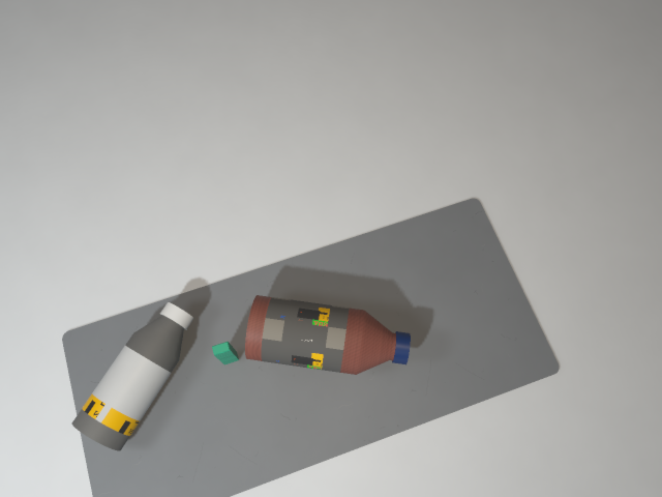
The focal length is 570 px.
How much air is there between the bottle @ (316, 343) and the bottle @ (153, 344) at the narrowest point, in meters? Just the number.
0.060

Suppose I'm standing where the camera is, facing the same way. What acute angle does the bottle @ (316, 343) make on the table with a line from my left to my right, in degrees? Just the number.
8

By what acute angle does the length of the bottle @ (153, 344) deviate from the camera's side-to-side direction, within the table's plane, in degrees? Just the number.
61

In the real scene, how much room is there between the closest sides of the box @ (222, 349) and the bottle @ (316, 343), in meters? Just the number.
0.012

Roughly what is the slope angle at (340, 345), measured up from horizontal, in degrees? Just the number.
21

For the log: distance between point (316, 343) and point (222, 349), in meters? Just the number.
0.084

